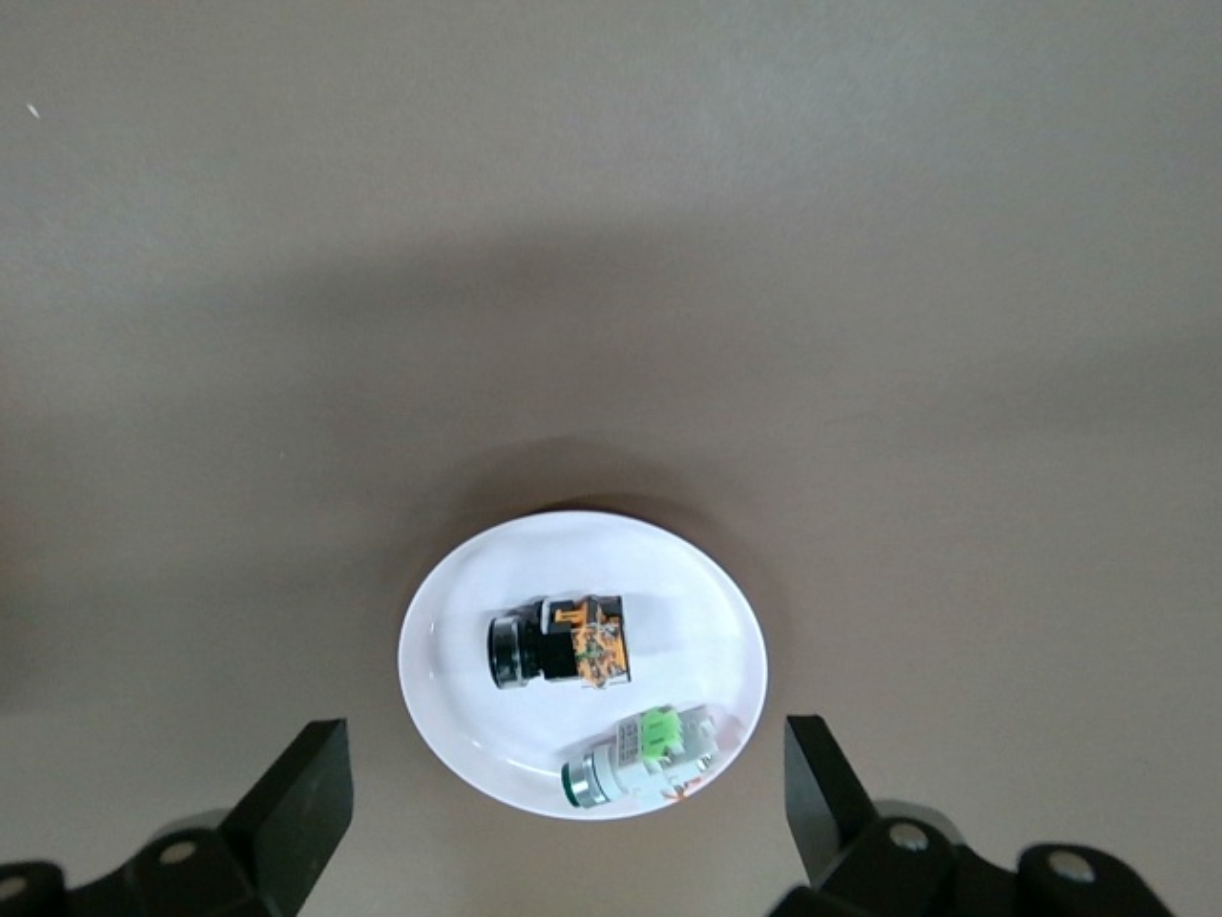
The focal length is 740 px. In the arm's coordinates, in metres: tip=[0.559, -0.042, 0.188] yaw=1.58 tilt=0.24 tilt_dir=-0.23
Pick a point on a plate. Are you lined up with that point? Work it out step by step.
Plate: pixel (506, 740)
Where the gripper would land: (610, 448)
Offset right in the picture: about -0.058 m
Offset up in the picture: about -0.165 m
Picture right, in the arm's axes = (cos(yaw), sin(yaw)) = (cos(1.58), sin(1.58)) = (-0.009, 1.000)
Picture up, in the arm's axes = (-sin(yaw), cos(yaw)) = (-1.000, -0.009)
Move = offset right * picture right + offset up * picture up = -0.058 * (-0.009, 1.000) + (-0.165) * (-1.000, -0.009) = (0.166, -0.057) m
New position = tip + move = (0.559, -0.042) + (0.166, -0.057) = (0.725, -0.099) m
Length of the move = sqrt(0.166^2 + (-0.057)^2) = 0.176 m
Lined up (within 0.02 m)? 0.176 >= 0.02, so no
